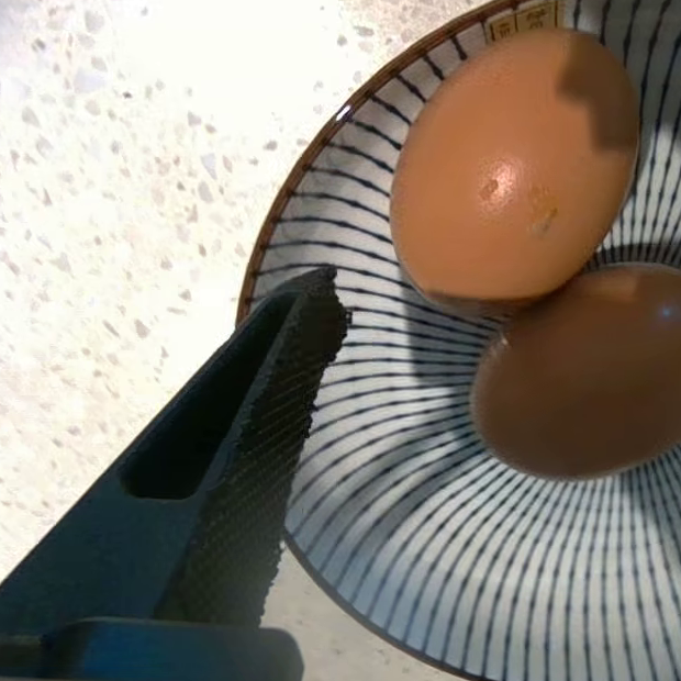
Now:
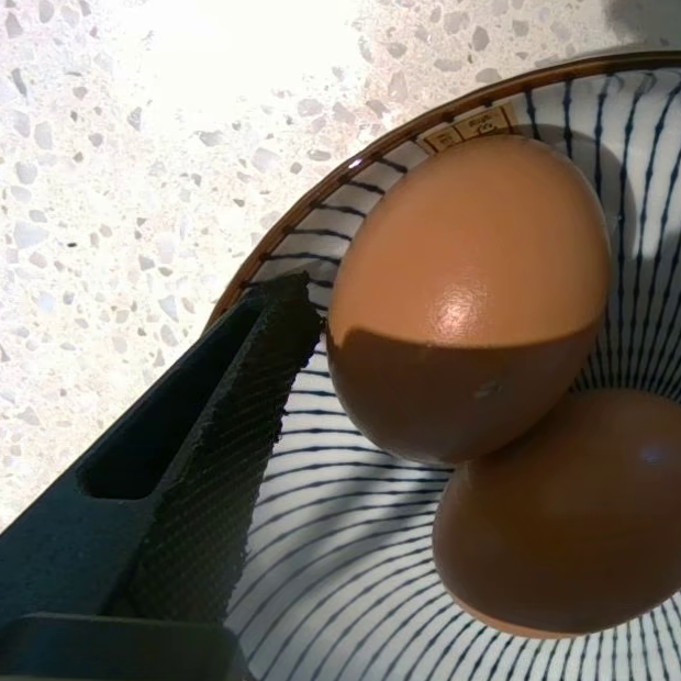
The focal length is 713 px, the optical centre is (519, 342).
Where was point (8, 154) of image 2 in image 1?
[79, 2]
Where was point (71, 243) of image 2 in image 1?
[127, 93]
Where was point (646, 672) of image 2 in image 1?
[613, 560]
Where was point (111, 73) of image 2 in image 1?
out of view
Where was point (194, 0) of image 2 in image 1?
out of view
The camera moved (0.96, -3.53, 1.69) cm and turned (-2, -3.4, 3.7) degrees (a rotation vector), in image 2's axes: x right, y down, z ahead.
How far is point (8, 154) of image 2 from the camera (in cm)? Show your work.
In image 1: (79, 2)
Lens distortion: too large to triangulate
Estimated depth ≈ 13.6 cm
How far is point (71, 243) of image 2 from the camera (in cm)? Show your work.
In image 1: (127, 93)
Lens distortion: small
With the camera's turn undone = (127, 93) rotated by (2, 3.4, -3.7) degrees = (161, 97)
Disparity in y = 97 - 243 = -146 px
Pixels from centre = 97 - 342 = -245 px
Depth = (focal length * move down - pixels from centre * move ahead) / disparity = (713 * (-3.53) - (-245) * 1.69) / (-146) = (-2516.89 - (-414.05)) / (-146) = -2102.84 / (-146) = 14.4 cm
